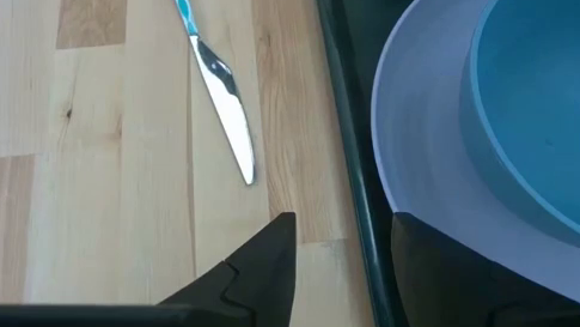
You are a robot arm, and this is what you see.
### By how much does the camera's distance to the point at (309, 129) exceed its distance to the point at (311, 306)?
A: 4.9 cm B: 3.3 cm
B

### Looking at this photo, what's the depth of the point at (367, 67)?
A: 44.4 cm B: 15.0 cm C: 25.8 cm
C

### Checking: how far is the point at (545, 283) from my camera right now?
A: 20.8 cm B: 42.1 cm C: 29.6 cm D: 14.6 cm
A

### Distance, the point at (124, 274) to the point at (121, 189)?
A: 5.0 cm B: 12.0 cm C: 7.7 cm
A

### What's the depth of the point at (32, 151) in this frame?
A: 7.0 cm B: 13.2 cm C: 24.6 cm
C

